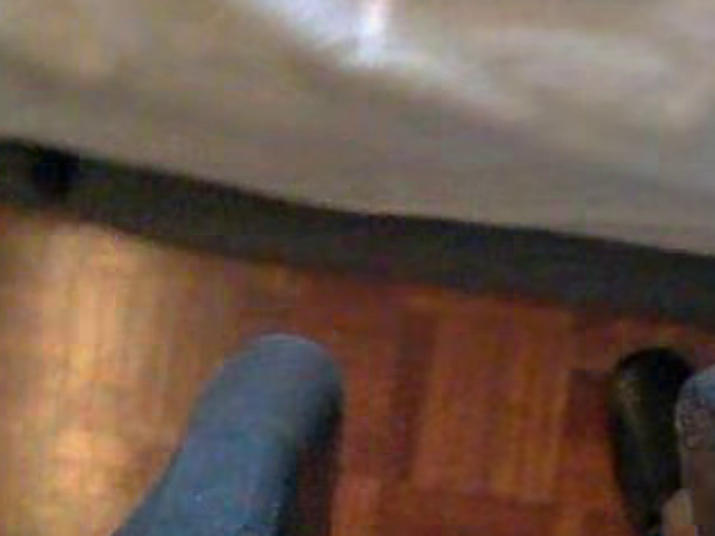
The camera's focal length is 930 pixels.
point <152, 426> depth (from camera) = 28.0 inches
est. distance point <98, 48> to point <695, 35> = 6.6 inches
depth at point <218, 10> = 10.2 inches
